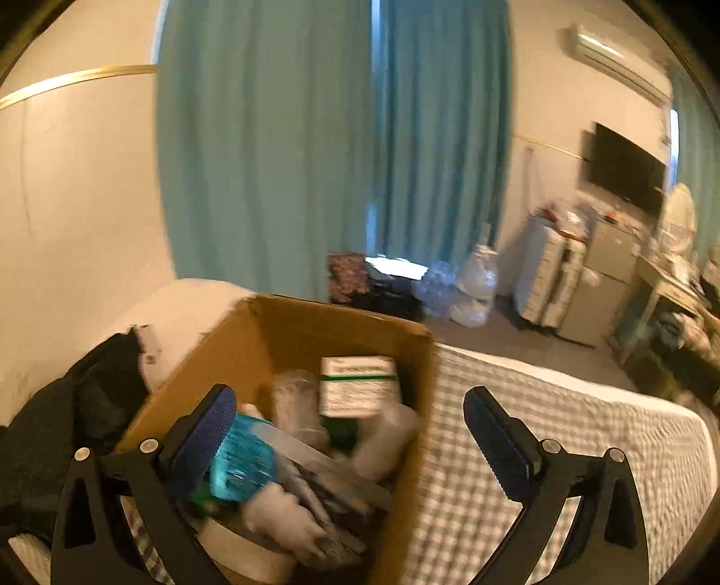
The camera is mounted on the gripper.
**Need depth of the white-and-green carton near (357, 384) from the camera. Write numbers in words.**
Two hundred seventy-eight millimetres.

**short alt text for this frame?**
Open box of odds and ends in a bedroom

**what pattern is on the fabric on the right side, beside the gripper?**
It has a grey and white checked pattern.

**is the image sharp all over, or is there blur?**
It's soft overall, with some blur on the items near the gripper.

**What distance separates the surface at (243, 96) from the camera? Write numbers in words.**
Six hundred forty-three millimetres.

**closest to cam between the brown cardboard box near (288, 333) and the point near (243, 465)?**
The point near (243, 465).

